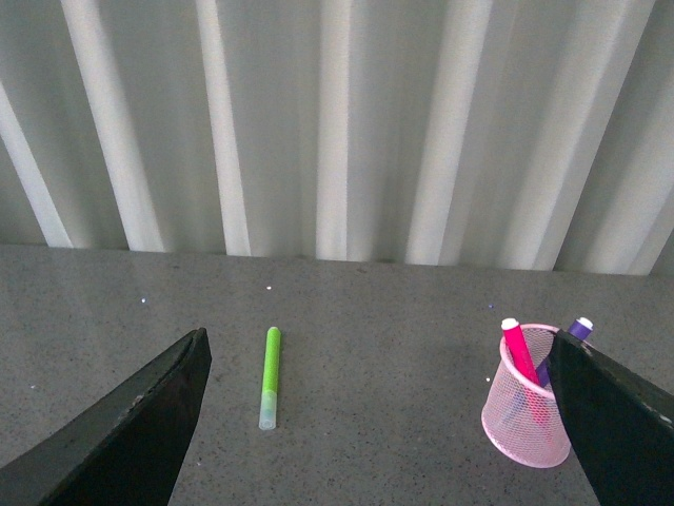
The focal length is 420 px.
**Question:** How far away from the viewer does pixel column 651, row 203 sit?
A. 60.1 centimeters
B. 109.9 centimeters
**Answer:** A. 60.1 centimeters

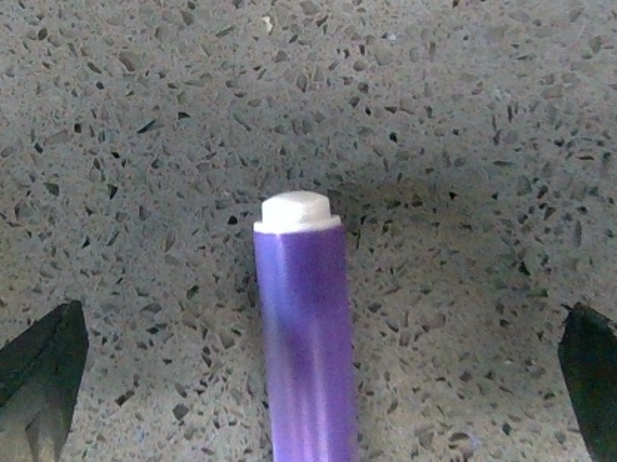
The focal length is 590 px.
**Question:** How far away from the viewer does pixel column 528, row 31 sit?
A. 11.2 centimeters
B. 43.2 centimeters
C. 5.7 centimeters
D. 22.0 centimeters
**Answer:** A. 11.2 centimeters

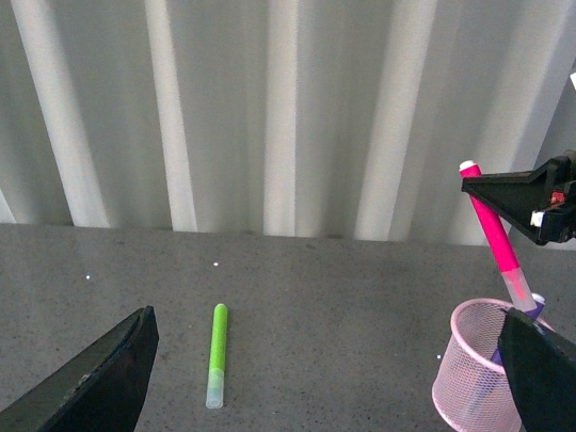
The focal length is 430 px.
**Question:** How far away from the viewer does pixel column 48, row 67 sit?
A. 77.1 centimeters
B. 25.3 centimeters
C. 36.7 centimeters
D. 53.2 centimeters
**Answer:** D. 53.2 centimeters

